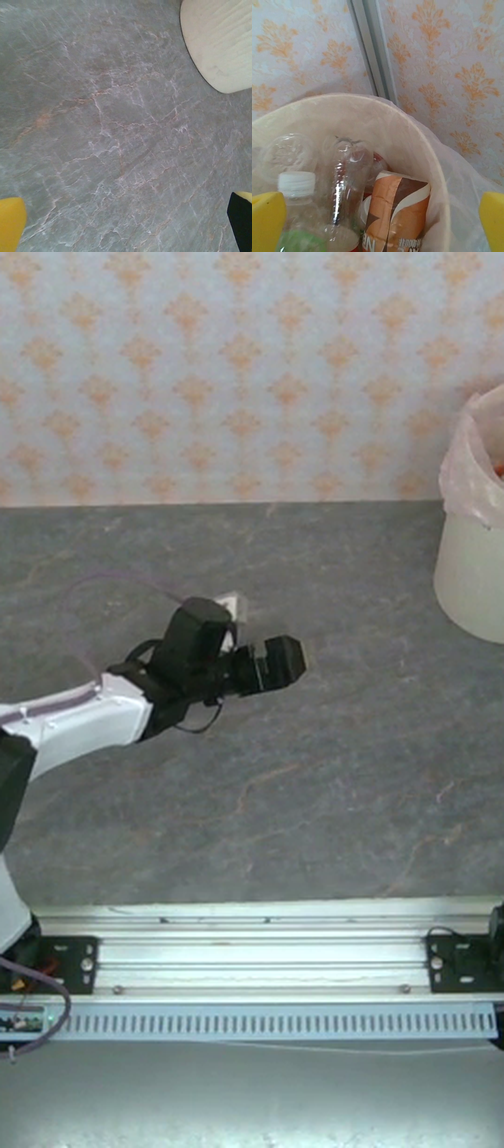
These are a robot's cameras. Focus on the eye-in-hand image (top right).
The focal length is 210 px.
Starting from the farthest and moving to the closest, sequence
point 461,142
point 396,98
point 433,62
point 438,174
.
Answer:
point 396,98, point 461,142, point 433,62, point 438,174

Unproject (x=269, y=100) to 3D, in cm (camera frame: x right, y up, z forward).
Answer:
(-17.3, 4.2, 32.9)

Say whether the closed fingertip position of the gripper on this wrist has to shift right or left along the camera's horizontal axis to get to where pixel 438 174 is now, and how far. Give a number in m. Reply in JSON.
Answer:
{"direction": "right", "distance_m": 0.046}

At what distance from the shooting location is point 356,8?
30.2 cm

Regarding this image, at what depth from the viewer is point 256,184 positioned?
0.278 m

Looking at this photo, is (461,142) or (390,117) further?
(461,142)

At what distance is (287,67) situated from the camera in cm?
31.8

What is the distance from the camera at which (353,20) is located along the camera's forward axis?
0.329 metres

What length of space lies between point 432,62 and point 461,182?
7.06 inches

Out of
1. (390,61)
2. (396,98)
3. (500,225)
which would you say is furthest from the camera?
(396,98)

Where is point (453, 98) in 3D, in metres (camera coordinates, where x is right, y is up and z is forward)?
(0.109, 0.039, 0.294)

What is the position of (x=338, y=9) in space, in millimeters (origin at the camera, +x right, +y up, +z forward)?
(-61, 179, 312)

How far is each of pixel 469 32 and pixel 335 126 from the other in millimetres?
205

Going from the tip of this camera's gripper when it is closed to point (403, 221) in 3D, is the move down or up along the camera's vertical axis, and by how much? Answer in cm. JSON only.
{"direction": "down", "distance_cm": 5.3}

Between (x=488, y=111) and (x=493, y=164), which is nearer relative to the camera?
(x=488, y=111)

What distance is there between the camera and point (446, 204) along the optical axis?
145 millimetres

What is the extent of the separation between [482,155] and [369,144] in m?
0.175

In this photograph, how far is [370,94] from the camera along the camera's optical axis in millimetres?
445

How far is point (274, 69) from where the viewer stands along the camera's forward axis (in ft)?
1.013

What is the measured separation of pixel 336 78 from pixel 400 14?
16.1cm

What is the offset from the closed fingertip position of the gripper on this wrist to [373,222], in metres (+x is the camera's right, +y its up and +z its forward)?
(-0.006, -0.059, 0.104)

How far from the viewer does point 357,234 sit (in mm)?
237

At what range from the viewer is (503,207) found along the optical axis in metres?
0.076

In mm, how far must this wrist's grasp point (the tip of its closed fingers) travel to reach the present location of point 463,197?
99

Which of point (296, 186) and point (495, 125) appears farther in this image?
point (495, 125)

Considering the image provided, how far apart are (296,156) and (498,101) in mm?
239

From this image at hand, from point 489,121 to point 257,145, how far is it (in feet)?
0.986
